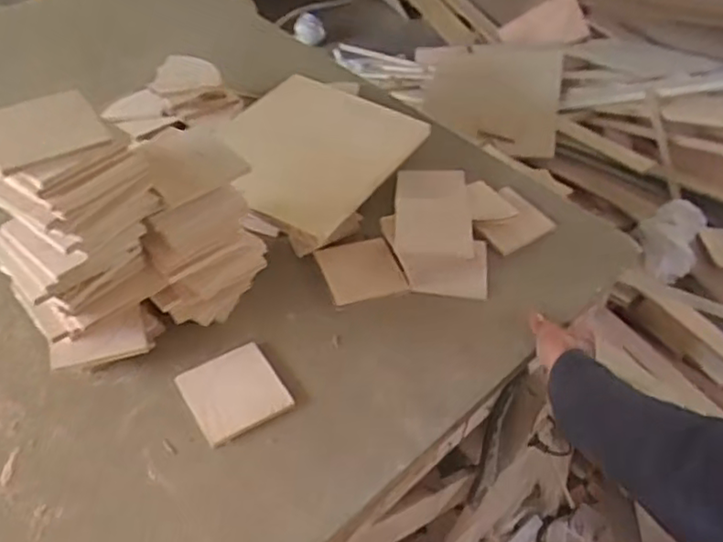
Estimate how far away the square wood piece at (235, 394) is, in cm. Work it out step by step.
Edge pixels: (191, 413), (274, 369)
Real size ≈ 10.7 cm
Apparent size = √((274 - 191)² + (413 - 369)²) = 94 px
Focal length ≈ 690 px
Depth = focal length · real size / apparent size = 690 · 10.7 / 94 = 78.5 cm
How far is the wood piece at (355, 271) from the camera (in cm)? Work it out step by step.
Edge pixels: (324, 278), (397, 263)
Real size ≈ 9.9 cm
Apparent size = √((397 - 324)² + (278 - 263)²) = 75 px
Depth = focal length · real size / apparent size = 690 · 9.9 / 75 = 91.1 cm
